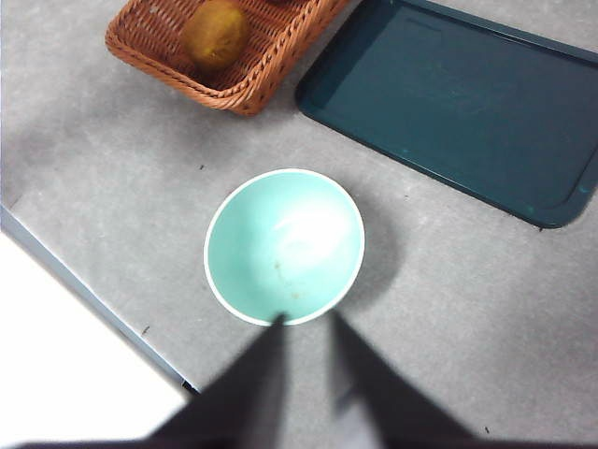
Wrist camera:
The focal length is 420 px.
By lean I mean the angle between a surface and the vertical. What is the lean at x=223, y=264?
25 deg

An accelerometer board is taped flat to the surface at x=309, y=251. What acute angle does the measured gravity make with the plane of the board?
89 deg

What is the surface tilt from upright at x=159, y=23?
19 deg

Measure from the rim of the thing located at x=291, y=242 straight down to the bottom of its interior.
2.0 in

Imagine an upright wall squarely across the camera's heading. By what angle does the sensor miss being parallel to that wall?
65 deg

